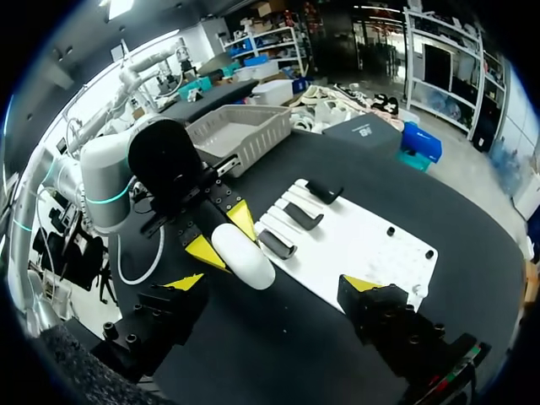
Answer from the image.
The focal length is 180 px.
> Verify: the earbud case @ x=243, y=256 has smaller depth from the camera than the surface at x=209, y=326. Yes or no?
yes
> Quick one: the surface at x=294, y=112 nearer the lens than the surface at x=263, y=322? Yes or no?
no
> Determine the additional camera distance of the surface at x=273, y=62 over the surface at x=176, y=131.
1801mm
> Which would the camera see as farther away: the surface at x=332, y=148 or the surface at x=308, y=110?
the surface at x=308, y=110
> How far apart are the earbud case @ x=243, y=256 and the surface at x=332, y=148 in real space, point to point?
377mm
